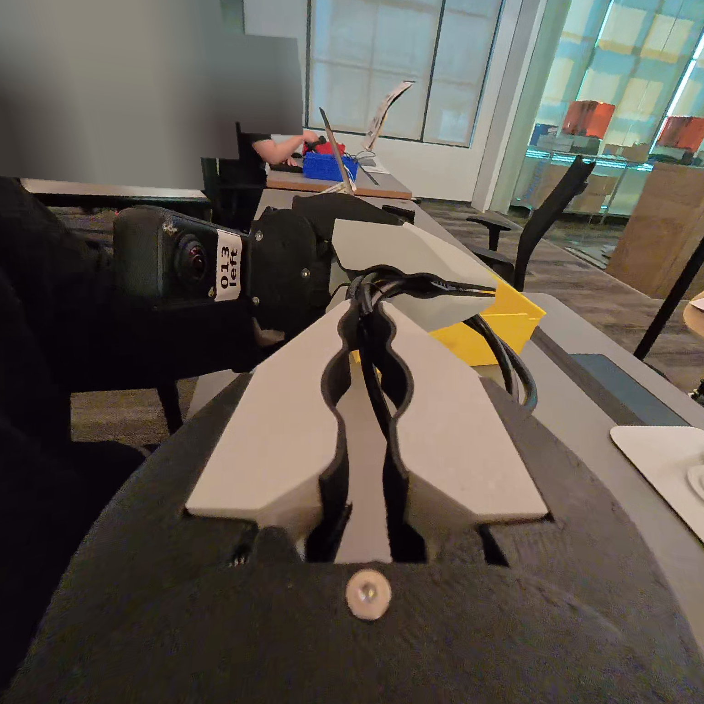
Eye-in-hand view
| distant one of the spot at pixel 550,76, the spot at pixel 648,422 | The spot at pixel 550,76. |
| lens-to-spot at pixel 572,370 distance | 61.0 cm. |
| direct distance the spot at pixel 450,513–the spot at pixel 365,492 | 33.9 cm. |
